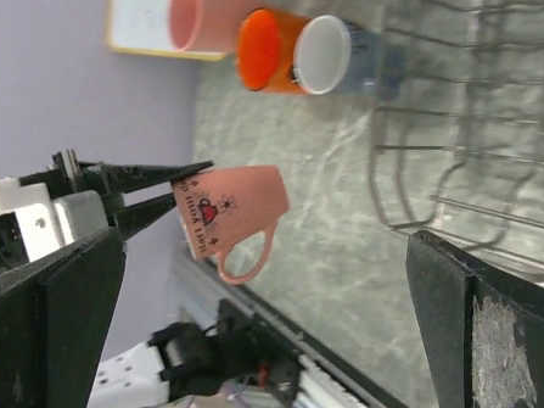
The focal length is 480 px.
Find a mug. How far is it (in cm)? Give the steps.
Position in the image: (226, 205)
Edges: (187, 238), (289, 206)
Size in the image = sqrt((289 - 187)^2 + (238 - 206)^2) = 107 px
Physical size ≈ 8.9 cm
Depth = focal length * physical size / size in the image = 480 * 8.9 / 107 = 39.9 cm
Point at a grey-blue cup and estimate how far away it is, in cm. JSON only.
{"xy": [337, 52], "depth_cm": 42.0}
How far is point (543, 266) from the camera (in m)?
0.358
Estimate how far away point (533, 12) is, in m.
0.359
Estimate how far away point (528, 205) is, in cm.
36.6
